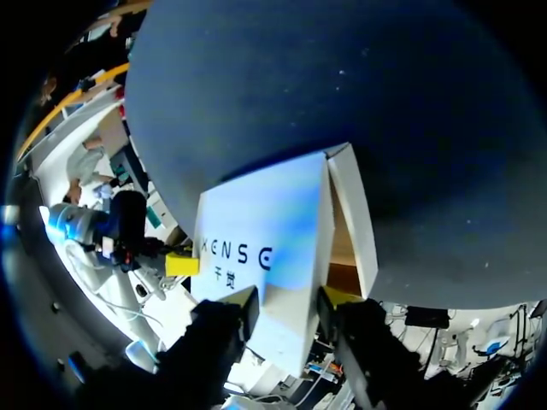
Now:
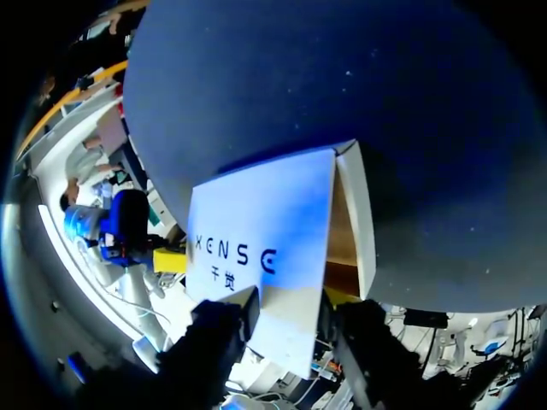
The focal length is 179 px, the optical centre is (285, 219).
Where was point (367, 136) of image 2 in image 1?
[361, 136]
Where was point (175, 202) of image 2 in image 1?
[178, 204]
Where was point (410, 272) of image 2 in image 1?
[408, 271]
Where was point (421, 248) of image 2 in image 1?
[418, 247]
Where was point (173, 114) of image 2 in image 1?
[174, 118]
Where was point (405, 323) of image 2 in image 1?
[406, 323]
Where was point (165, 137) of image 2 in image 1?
[166, 139]
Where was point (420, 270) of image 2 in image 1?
[418, 269]
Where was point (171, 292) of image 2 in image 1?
[172, 294]
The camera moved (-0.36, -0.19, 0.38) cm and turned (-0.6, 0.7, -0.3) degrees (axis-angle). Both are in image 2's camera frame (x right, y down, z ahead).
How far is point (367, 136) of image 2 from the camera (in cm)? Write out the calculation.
Match in image 1: (361, 136)
Lens distortion: too large to triangulate
Depth ≈ 10.3 cm
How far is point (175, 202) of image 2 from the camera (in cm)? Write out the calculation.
Match in image 1: (178, 204)
Lens distortion: too large to triangulate
Depth ≈ 47.1 cm
